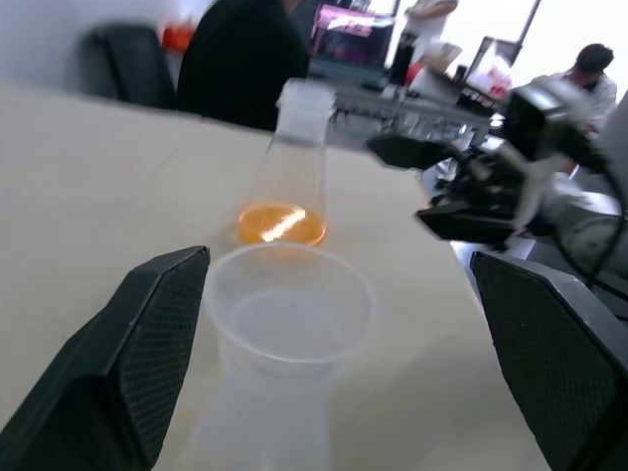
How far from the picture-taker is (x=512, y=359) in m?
0.081

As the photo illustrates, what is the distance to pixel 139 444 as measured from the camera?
0.203 ft

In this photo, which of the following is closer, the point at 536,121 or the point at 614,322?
the point at 614,322

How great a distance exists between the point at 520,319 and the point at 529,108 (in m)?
0.234

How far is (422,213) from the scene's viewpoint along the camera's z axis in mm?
275

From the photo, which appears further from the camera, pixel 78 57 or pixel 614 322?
pixel 78 57

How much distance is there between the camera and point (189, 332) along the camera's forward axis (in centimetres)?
8.7

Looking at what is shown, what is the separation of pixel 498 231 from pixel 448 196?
4.3 cm

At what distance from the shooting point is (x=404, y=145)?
318 millimetres

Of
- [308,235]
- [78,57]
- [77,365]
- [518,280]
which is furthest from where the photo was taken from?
[78,57]

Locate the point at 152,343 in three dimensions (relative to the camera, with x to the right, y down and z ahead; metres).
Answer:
(-0.027, 0.018, 0.066)

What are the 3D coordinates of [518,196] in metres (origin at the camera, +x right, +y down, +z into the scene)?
(0.145, -0.028, 0.276)

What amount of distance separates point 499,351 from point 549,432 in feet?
0.067

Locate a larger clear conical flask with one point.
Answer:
(285, 166)

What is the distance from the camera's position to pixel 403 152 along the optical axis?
320mm

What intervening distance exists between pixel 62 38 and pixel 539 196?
3.256 ft

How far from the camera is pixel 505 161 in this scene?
281mm

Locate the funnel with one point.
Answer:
[290, 300]

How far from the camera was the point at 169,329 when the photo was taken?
0.074m
